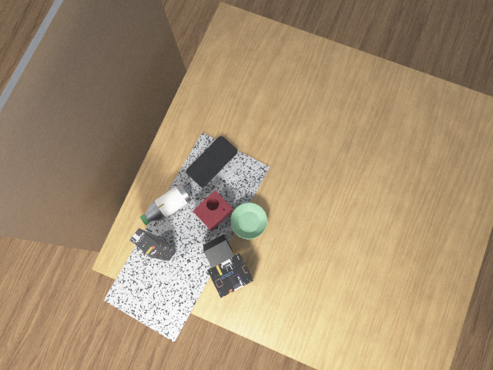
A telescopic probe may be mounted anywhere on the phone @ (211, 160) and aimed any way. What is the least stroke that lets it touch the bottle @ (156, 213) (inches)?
1.4
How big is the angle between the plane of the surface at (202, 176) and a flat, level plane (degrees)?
0
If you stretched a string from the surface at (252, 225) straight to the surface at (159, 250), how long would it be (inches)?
11.4
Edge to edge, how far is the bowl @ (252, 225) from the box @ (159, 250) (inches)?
6.6
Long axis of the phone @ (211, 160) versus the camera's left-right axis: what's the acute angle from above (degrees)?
47
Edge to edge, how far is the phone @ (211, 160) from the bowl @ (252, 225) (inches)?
4.6
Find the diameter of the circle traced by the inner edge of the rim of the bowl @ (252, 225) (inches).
3.9
